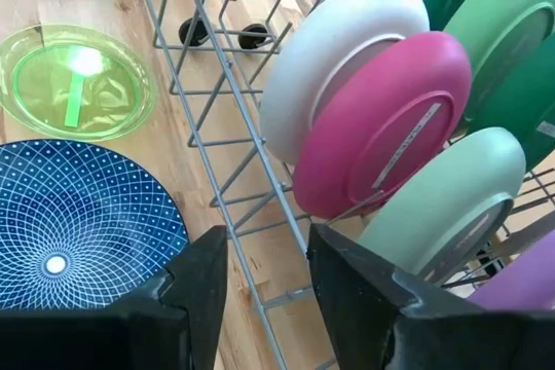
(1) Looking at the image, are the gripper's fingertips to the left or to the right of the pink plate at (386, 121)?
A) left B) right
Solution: A) left
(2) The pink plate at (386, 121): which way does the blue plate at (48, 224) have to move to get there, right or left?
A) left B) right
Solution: B) right
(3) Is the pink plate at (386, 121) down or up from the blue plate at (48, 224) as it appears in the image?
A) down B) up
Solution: B) up
